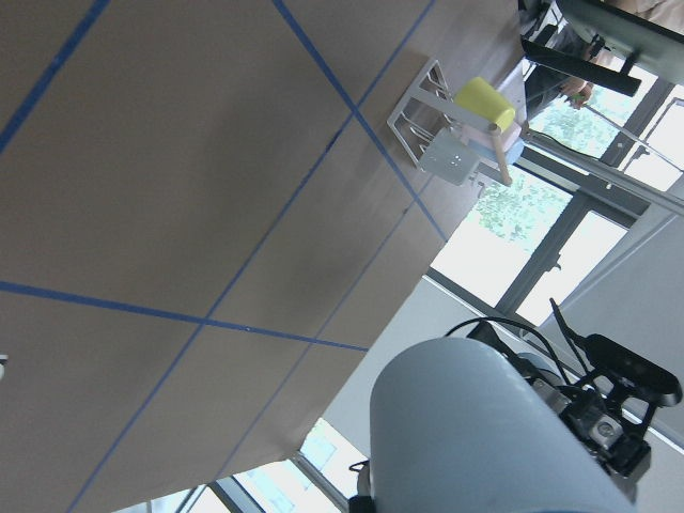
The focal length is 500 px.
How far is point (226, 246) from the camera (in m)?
0.696
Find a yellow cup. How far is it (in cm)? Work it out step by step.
Pixel: (476, 96)
Edges: (462, 87), (514, 118)
Size in pixels = √((514 - 462)² + (118 - 87)²) = 61 px
True size ≈ 9.7 cm
Distance from the camera = focal length × true size / size in pixels = 500 × 9.7 / 61 = 79.5 cm
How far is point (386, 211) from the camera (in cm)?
103.1
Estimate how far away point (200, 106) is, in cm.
53.7
